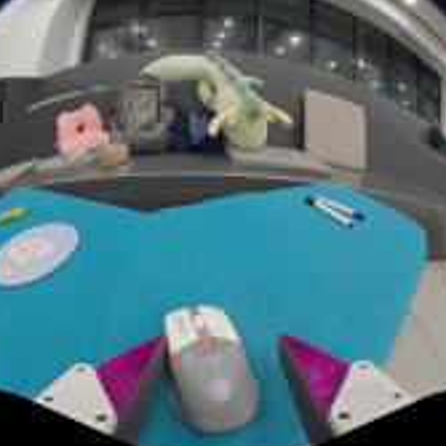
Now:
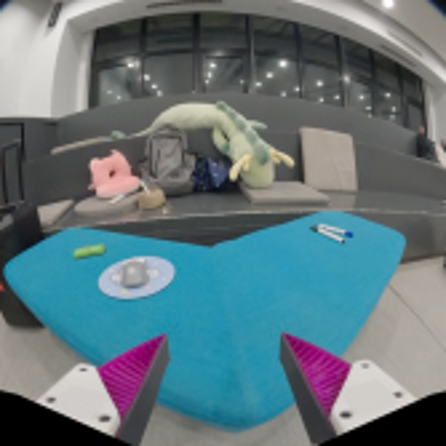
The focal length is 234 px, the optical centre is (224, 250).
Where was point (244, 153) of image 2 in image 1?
[230, 105]
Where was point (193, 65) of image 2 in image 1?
[196, 26]
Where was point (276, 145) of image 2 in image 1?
[272, 102]
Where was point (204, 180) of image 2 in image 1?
[182, 136]
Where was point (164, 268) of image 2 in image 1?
[66, 241]
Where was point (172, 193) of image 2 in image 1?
[141, 150]
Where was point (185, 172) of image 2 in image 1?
[159, 126]
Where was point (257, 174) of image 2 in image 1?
[245, 132]
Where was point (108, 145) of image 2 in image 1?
[81, 99]
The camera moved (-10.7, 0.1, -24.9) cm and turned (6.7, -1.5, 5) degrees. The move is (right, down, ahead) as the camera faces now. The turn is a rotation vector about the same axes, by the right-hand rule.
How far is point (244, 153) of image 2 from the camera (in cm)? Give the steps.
Same point in image 1: (230, 105)
Lens distortion: too large to triangulate
Depth by eye: about 119.6 cm
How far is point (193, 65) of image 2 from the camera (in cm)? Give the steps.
Same point in image 1: (196, 26)
Lens distortion: too large to triangulate
Depth by eye: about 224.8 cm
